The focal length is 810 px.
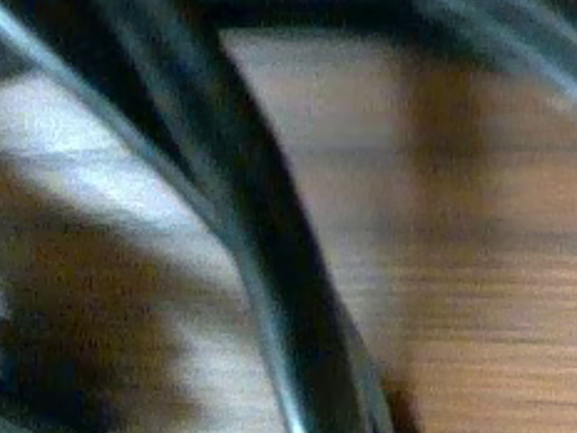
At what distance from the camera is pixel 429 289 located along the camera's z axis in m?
0.08

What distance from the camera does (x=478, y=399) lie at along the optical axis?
0.09 metres

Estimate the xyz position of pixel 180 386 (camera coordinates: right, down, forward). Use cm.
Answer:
(-1.4, 2.2, 10.9)

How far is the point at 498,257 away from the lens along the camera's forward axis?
7.8 cm

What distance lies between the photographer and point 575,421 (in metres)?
0.09

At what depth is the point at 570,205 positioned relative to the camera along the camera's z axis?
0.07m

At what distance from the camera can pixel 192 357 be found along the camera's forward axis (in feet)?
0.34

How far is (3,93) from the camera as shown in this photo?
0.318 feet

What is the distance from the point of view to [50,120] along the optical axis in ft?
0.31

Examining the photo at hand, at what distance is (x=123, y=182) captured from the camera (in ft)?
0.32
